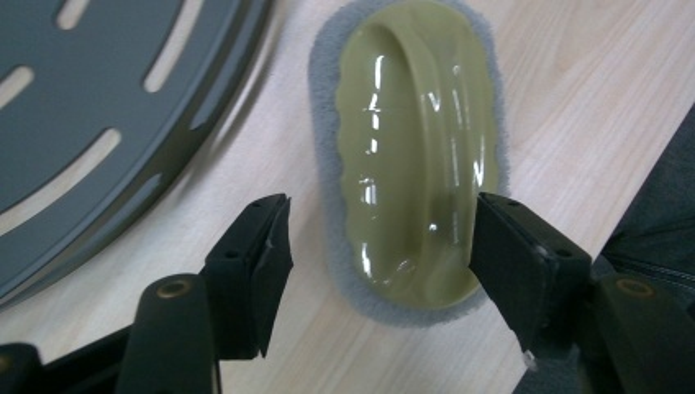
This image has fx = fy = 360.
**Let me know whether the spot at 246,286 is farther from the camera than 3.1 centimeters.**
Yes.

